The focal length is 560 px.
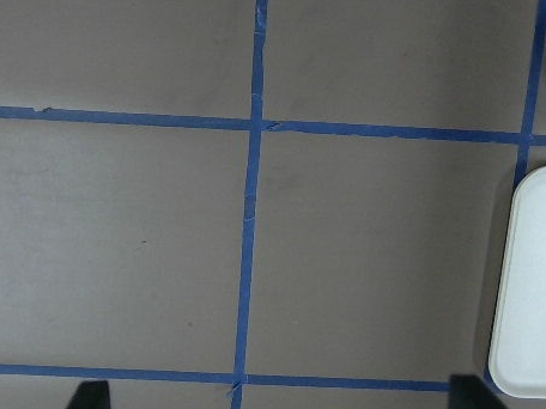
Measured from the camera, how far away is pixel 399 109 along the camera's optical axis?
0.492 metres

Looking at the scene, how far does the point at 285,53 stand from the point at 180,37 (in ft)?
0.296

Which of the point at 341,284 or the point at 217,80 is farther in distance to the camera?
the point at 341,284

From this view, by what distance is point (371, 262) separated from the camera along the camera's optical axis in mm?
519

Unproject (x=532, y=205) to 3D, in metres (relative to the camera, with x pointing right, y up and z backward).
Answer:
(0.233, 0.000, -0.519)

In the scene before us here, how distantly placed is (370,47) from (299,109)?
0.079m

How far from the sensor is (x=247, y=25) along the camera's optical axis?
0.466 m

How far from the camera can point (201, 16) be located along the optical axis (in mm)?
461

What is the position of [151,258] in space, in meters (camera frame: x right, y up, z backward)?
(-0.110, -0.049, -0.501)

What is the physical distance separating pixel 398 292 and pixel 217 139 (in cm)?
21.9

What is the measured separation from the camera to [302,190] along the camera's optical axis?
50.0 cm

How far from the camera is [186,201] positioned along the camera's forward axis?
493 millimetres

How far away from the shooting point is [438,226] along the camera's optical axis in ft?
1.699

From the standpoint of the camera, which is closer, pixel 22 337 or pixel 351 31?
pixel 351 31

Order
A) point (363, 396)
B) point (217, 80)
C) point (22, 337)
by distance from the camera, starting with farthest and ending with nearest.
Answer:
1. point (363, 396)
2. point (22, 337)
3. point (217, 80)

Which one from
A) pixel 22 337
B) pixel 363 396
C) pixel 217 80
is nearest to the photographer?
pixel 217 80

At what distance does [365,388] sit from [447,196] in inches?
7.79

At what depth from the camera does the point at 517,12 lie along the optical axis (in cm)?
48.3

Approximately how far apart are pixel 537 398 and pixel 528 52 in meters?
0.327

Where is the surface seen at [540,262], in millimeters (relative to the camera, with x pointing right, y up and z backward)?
(245, -53, -531)

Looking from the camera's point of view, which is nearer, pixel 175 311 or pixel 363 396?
pixel 175 311

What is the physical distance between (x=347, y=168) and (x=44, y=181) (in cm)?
26.8

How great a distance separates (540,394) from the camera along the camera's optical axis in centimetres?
55.5
